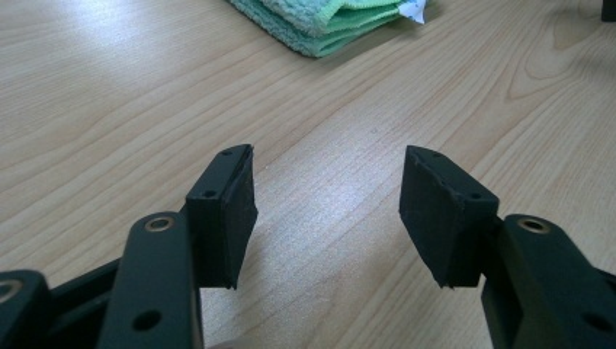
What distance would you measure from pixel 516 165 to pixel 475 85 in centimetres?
5.6

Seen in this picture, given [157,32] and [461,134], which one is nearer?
[461,134]

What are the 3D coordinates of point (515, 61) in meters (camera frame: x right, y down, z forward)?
(0.128, -0.070, 0.194)

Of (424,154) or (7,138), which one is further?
(7,138)

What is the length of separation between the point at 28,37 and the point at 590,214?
0.302 metres

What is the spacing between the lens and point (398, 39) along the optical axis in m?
0.199

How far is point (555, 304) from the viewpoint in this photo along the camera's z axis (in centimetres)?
4.4

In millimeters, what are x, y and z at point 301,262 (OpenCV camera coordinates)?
(-2, 32, 116)

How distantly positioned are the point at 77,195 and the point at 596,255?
8.23 inches

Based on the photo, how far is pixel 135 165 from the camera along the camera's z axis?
0.446 ft

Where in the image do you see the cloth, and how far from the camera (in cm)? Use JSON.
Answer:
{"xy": [327, 22], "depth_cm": 16.0}

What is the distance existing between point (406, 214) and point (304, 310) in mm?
48

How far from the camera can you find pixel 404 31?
0.205m

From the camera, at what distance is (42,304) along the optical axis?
0.054 metres

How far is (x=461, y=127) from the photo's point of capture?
16.0cm

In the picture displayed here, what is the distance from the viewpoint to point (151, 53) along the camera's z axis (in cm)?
17.8

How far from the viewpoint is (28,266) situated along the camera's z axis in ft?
0.362

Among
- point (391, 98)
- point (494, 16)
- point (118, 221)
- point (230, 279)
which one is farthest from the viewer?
point (494, 16)
